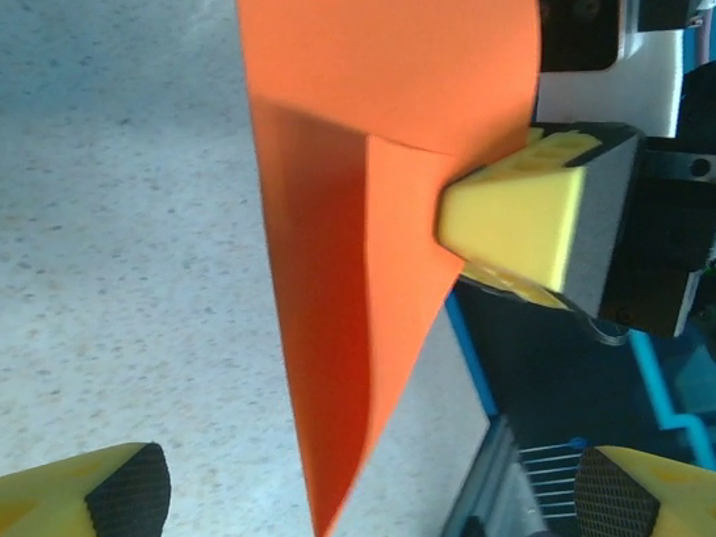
The range from the camera to the point at column 218, row 219 is 14.4 in.
Between the point at column 117, row 76 and the point at column 439, row 292, the lens is nearest to the point at column 439, row 292.
In this image, the depth of the point at column 239, row 42 is roughly 18.0 in.
